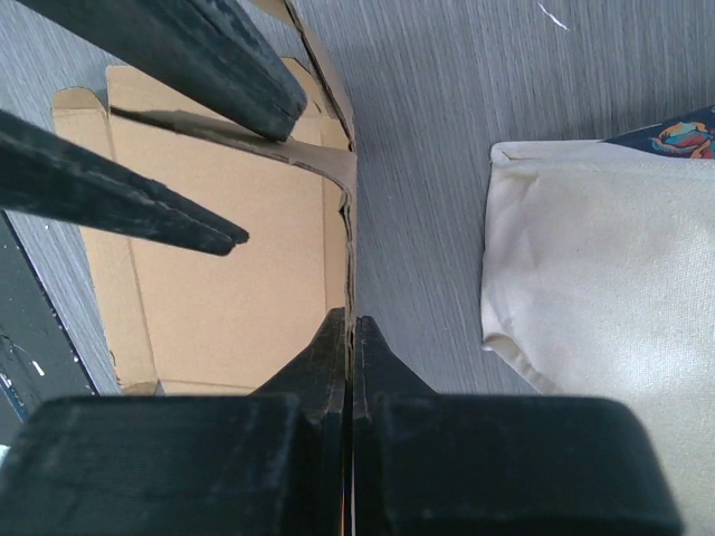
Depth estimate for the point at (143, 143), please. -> 27cm.
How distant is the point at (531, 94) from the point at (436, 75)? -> That's roughly 6cm.
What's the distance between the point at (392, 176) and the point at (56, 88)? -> 21cm or so.
